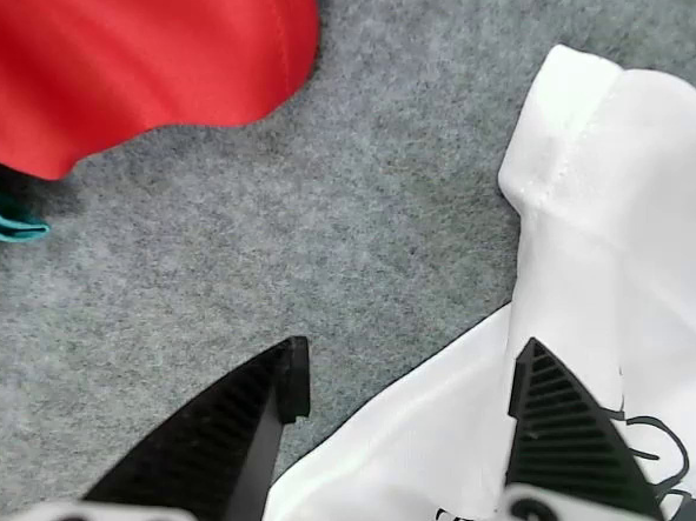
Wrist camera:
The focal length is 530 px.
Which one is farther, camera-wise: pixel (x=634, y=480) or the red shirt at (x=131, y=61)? red shirt at (x=131, y=61)
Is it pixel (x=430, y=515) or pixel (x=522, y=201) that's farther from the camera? pixel (x=430, y=515)
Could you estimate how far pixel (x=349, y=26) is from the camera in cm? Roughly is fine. 14
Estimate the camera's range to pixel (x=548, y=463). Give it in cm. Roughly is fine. 9
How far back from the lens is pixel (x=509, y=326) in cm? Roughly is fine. 18
